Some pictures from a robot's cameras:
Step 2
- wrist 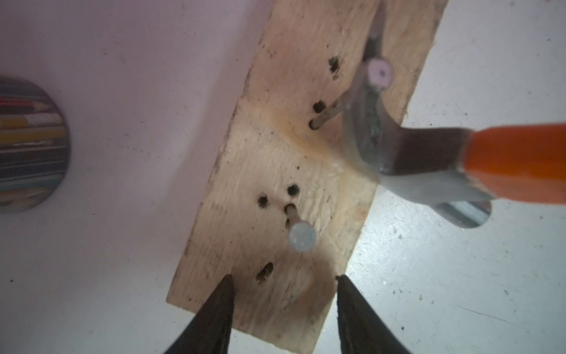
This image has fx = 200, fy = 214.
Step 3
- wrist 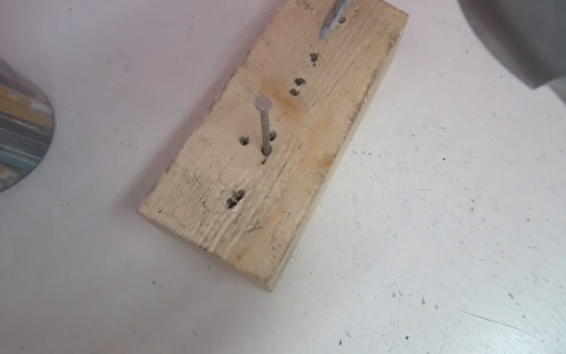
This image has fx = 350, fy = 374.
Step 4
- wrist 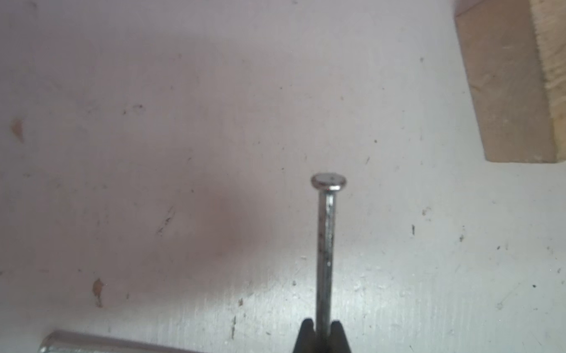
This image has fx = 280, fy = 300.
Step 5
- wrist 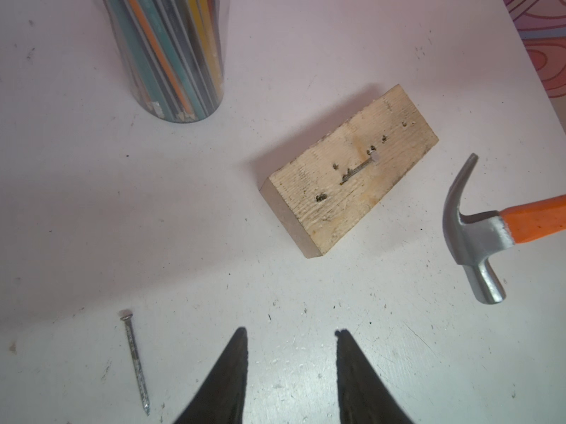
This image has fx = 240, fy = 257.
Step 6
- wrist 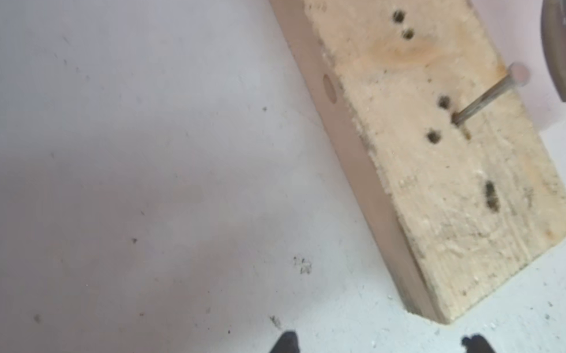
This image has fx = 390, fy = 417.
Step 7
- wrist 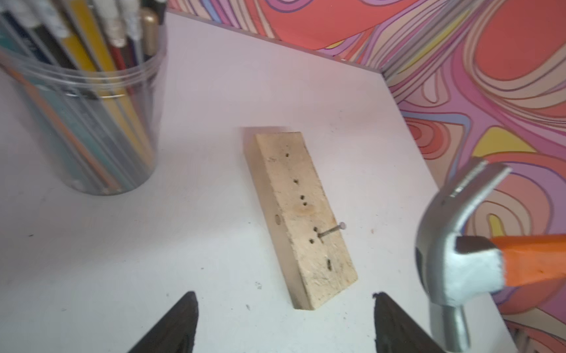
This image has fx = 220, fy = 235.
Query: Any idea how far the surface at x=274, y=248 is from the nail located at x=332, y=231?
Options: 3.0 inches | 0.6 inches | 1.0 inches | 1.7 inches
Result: 3.0 inches
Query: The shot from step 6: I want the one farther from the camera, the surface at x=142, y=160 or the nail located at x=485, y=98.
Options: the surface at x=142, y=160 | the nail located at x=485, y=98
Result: the surface at x=142, y=160
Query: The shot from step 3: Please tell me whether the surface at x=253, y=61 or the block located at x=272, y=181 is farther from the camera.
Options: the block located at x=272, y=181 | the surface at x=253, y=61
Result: the surface at x=253, y=61
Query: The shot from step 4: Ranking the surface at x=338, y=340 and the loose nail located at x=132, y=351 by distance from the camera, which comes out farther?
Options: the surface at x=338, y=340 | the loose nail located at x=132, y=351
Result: the loose nail located at x=132, y=351
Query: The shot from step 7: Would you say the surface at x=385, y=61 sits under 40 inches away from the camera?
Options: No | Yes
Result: Yes
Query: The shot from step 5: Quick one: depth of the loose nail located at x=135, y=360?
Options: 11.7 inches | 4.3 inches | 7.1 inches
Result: 7.1 inches
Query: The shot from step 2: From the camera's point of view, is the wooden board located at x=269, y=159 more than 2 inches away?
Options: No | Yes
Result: Yes
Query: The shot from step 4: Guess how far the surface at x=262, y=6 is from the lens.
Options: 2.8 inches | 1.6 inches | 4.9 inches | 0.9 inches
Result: 4.9 inches
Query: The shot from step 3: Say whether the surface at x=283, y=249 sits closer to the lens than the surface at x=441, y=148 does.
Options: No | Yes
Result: Yes
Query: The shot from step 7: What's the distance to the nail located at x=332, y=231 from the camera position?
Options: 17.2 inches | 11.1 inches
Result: 11.1 inches
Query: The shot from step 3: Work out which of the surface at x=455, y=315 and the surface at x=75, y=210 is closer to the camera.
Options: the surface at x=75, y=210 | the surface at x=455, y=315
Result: the surface at x=455, y=315
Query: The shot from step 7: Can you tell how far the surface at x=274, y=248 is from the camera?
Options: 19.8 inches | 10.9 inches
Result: 10.9 inches
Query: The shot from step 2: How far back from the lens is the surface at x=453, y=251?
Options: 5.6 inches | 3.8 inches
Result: 5.6 inches
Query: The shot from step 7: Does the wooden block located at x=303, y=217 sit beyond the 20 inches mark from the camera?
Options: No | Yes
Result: No
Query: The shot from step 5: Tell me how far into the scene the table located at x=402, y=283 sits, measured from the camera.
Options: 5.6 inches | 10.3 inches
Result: 10.3 inches
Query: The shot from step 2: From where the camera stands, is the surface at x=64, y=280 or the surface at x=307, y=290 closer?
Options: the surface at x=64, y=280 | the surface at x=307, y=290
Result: the surface at x=307, y=290
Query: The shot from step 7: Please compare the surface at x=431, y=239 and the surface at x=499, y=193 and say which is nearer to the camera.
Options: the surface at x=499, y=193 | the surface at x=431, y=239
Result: the surface at x=431, y=239
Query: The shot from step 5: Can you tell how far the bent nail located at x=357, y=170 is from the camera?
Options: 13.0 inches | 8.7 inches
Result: 8.7 inches
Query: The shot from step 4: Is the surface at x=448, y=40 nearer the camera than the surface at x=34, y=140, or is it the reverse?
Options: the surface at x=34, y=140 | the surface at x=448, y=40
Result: the surface at x=34, y=140
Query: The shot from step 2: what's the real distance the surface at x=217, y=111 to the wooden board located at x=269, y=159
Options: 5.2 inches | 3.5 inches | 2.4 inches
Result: 2.4 inches
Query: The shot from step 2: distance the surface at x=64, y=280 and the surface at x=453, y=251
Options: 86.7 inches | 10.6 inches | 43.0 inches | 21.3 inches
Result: 10.6 inches
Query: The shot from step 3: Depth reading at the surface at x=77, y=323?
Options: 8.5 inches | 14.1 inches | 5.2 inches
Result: 8.5 inches
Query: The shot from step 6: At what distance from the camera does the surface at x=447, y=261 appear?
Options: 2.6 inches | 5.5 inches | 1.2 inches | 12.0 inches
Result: 5.5 inches
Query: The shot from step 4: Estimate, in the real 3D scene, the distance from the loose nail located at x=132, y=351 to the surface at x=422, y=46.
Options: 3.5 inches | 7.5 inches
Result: 7.5 inches
